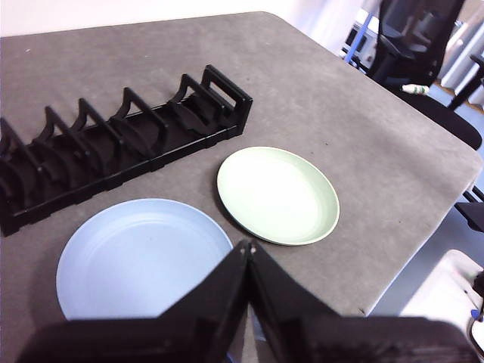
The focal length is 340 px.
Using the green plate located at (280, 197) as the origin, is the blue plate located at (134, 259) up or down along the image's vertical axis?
Down
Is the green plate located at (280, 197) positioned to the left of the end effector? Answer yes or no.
No
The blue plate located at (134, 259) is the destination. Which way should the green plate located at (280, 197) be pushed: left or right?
Left
